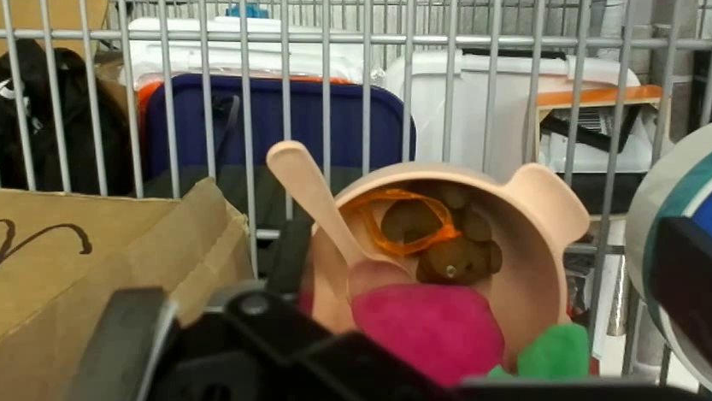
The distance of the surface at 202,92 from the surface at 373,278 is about 0.44 m.
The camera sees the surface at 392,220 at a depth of 0.29 m.
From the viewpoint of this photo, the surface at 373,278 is 0.30 m away.
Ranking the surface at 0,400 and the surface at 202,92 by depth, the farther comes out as the surface at 202,92.
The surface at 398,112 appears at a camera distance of 0.66 m.
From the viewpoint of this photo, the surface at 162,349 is 0.11 m away.
